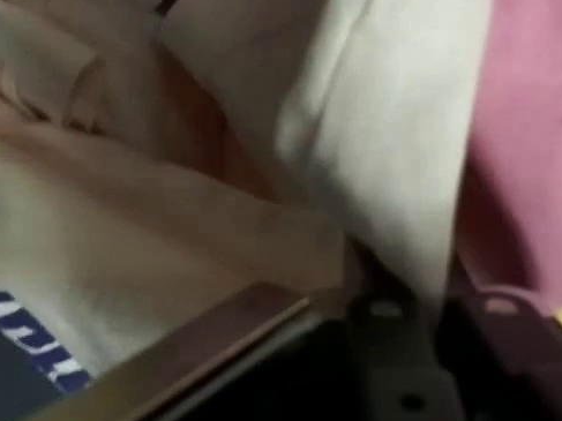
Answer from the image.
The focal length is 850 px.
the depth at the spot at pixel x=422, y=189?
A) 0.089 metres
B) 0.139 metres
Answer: B)
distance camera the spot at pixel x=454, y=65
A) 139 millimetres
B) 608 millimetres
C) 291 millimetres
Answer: A)
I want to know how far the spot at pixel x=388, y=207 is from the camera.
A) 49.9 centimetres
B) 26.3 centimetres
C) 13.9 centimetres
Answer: C)
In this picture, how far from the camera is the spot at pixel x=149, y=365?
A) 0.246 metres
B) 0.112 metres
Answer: B)
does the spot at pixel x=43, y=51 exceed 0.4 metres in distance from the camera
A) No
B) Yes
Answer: A)
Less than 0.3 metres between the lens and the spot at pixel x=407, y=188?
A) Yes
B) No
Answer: A)
